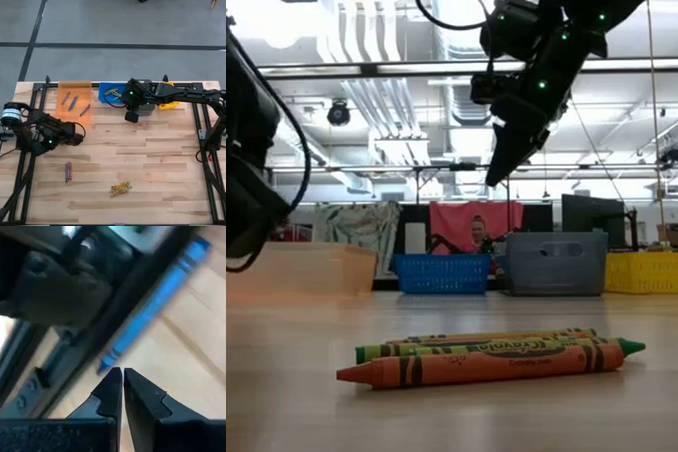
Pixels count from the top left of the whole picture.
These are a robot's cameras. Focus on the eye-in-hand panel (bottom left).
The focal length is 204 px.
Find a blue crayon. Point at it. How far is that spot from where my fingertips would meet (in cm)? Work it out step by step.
Where the fingertips would meet: at (123, 376), depth: about 11.0 cm
Blue crayon: at (153, 300), depth: about 10.4 cm
Ahead = object depth - fingertip depth = 10.4 - 11.0 = -0.6 cm
Right of the fingertips: about 1.5 cm
Down from the fingertips: about -4.0 cm
Straight-line distance = sqrt(ahead^2 + right^2 + down^2) = sqrt((-0.6)^2 + 1.5^2 + (-4.0)^2) = 4.3 cm
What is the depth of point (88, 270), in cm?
9.0
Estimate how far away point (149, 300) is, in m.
0.106
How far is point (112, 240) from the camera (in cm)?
10.2
